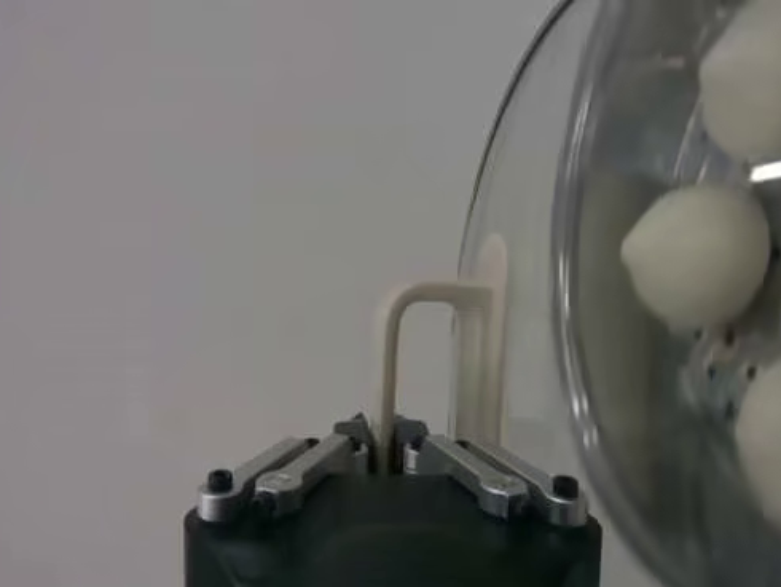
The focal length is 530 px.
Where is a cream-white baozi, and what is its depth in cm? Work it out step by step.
Location: (697, 241)
Edges: (695, 187), (695, 326)
Span in the image = 326 - 187 = 139 px
Physical span ~ 7.0 cm
Distance = focal length * physical span / span in the image = 530 * 7.0 / 139 = 26.7 cm
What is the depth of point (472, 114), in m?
0.521
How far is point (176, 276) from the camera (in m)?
0.542
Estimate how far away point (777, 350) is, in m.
0.241
